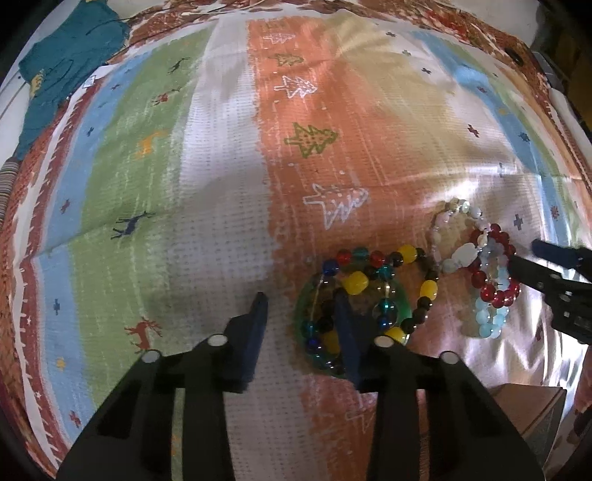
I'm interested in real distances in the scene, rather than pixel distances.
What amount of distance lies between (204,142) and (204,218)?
77 mm

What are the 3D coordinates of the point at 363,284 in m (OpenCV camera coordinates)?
(0.036, 0.023, 0.125)

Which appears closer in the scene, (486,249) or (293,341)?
(293,341)

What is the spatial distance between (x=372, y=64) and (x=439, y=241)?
8.96 inches

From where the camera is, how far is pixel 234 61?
196 millimetres

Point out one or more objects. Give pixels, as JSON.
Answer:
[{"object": "teal garment", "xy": [67, 63]}, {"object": "pale bead bracelet", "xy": [463, 255]}, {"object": "brown box", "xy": [533, 411]}, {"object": "red bead bracelet", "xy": [492, 292]}, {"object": "green bangle", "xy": [405, 303]}]

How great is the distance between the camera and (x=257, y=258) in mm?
128

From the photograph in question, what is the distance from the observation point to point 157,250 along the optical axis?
0.124m

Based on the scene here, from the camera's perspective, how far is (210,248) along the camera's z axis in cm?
12.6

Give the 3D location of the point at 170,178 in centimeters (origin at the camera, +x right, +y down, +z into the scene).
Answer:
(-9.9, -5.0, 14.8)

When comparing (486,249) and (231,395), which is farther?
(486,249)

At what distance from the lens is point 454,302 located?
132 millimetres

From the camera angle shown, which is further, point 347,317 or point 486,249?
point 486,249

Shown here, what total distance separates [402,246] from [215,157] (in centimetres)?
15.1

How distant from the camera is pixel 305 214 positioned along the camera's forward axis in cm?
13.3

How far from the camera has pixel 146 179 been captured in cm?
14.8

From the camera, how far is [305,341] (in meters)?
0.117

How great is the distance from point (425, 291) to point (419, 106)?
0.187m
